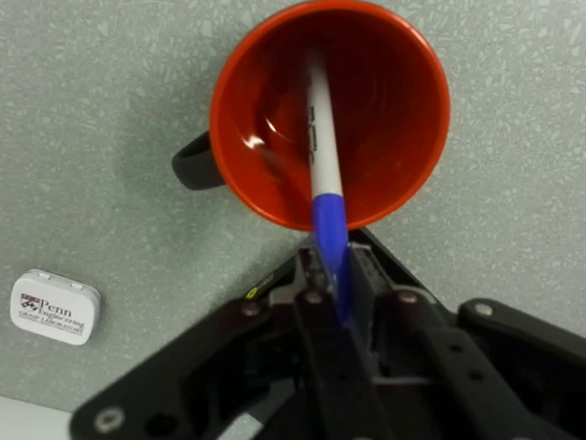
<question>To get the small white tin @ column 56, row 306 out of the picture by the longest sideways route, do I slide it right or left?</question>
<answer>Right</answer>
<question>In normalised coordinates running from -1 at the left edge to +1 at the right edge, is the small white tin @ column 56, row 306's horizontal coordinate negative or positive?</question>
<answer>Negative</answer>
